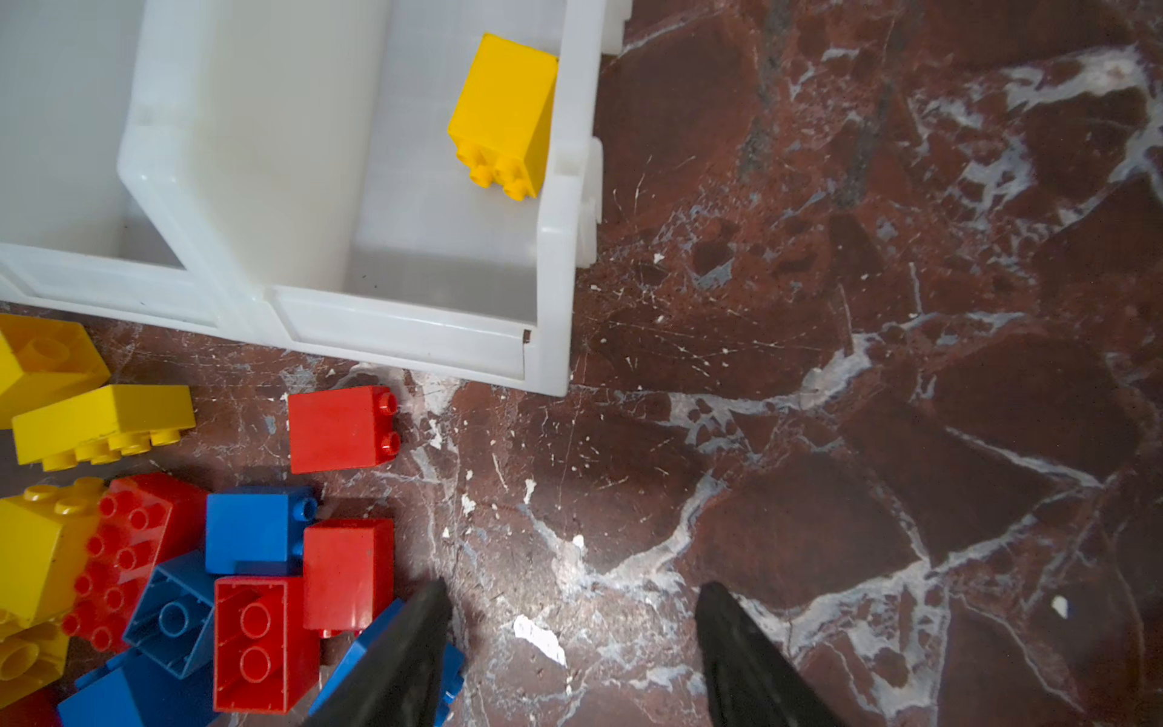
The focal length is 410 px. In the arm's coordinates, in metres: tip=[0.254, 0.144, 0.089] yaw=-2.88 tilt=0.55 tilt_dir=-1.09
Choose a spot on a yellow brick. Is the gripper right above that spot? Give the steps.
Yellow brick: pixel (498, 127)
Where the gripper would land: (588, 505)
Error right in the picture ≈ -0.029 m
Error up in the picture ≈ 0.136 m
Picture right, in the arm's axes = (cos(yaw), sin(yaw)) = (cos(-2.88), sin(-2.88)) = (-0.966, -0.259)
Picture up, in the arm's axes = (-sin(yaw), cos(yaw)) = (0.259, -0.966)
Move = error right · picture right + error up · picture up = -0.029 · (-0.966, -0.259) + 0.136 · (0.259, -0.966) = (0.063, -0.124) m
Goal = tip + move = (0.254, 0.144) + (0.063, -0.124) = (0.317, 0.020) m
Length of the move = √(0.063² + (-0.124)²) = 0.139 m
Lined up (within 0.02 m)? 0.139 ≥ 0.02, so no
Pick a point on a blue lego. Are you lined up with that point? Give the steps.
Blue lego: pixel (260, 518)
Where the gripper would land: (588, 505)
Error right in the picture ≈ -0.138 m
Error up in the picture ≈ -0.005 m
Picture right, in the arm's axes = (cos(yaw), sin(yaw)) = (cos(-2.88), sin(-2.88)) = (-0.966, -0.259)
Picture up, in the arm's axes = (-sin(yaw), cos(yaw)) = (0.259, -0.966)
Move = error right · picture right + error up · picture up = -0.138 · (-0.966, -0.259) + (-0.005) · (0.259, -0.966) = (0.132, 0.041) m
Goal = tip + move = (0.254, 0.144) + (0.132, 0.041) = (0.386, 0.185) m
Length of the move = √(0.132² + 0.041²) = 0.138 m
Lined up (within 0.02 m)? 0.138 ≥ 0.02, so no
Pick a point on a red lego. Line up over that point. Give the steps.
Red lego: pixel (341, 422)
Where the gripper would land: (588, 505)
Error right in the picture ≈ -0.102 m
Error up in the picture ≈ 0.033 m
Picture right, in the arm's axes = (cos(yaw), sin(yaw)) = (cos(-2.88), sin(-2.88)) = (-0.966, -0.259)
Picture up, in the arm's axes = (-sin(yaw), cos(yaw)) = (0.259, -0.966)
Move = error right · picture right + error up · picture up = -0.102 · (-0.966, -0.259) + 0.033 · (0.259, -0.966) = (0.107, -0.005) m
Goal = tip + move = (0.254, 0.144) + (0.107, -0.005) = (0.361, 0.139) m
Length of the move = √(0.107² + (-0.005)²) = 0.107 m
Already lined up (within 0.02 m)? 0.107 ≥ 0.02, so no
